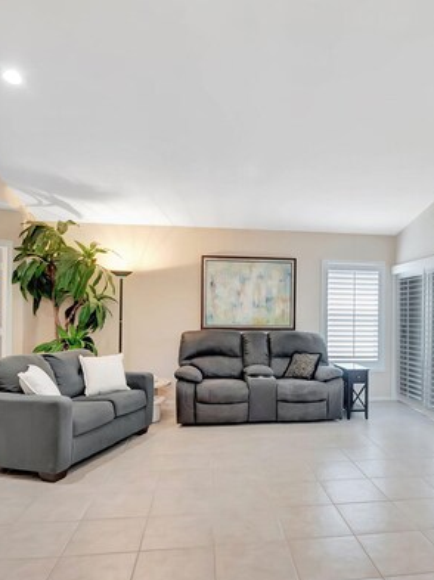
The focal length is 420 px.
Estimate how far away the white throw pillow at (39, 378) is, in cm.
356.2
